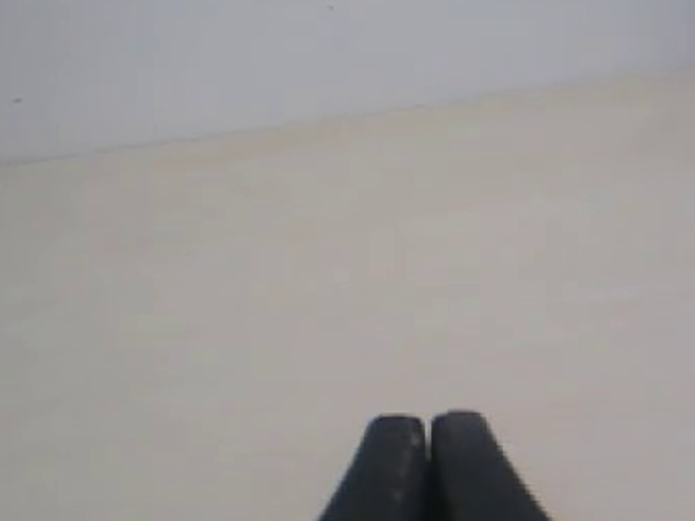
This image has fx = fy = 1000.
(1) Could you estimate how far point column 465, row 509 is from the camera?
Solution: 3.7 inches.
(2) What's the depth of point column 209, row 231 in this frame?
Solution: 22.7 inches.
(3) Report the depth value at point column 503, row 350.
Solution: 18.0 inches.
